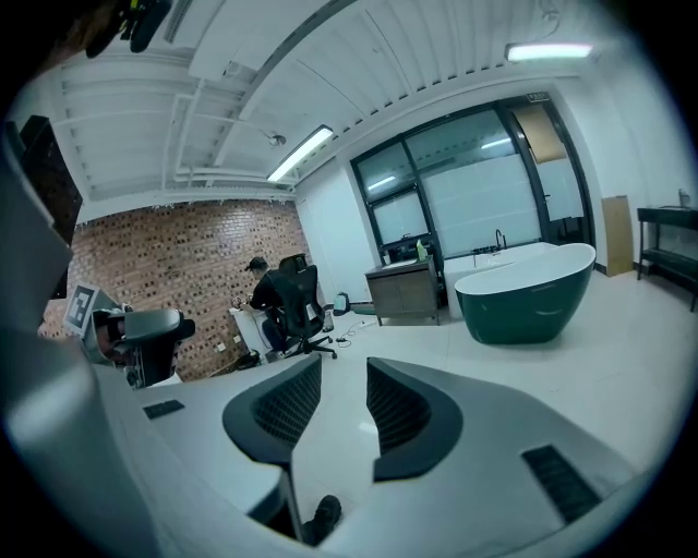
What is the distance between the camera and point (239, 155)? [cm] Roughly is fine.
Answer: 173 centimeters
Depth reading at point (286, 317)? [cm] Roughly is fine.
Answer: 152 centimeters
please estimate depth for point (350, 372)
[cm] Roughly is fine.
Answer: 141 centimeters
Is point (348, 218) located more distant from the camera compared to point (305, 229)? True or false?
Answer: false
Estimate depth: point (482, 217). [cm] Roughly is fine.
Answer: 184 centimeters
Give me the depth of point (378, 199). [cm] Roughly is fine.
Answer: 253 centimeters
